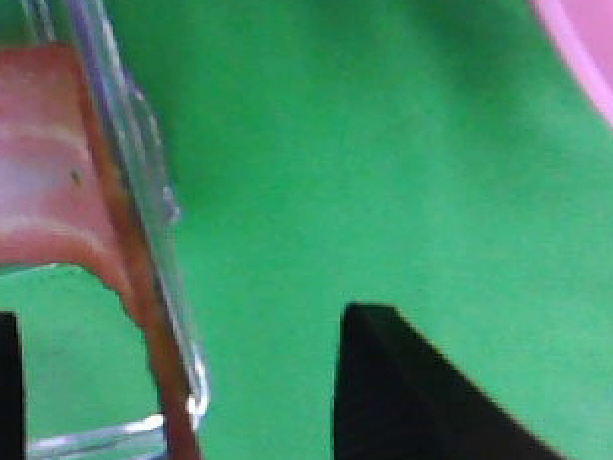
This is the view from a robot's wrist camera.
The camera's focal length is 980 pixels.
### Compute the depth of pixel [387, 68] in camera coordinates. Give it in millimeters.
172 mm

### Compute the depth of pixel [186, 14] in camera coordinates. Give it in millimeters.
163 mm

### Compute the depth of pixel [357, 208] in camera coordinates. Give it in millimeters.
185 mm

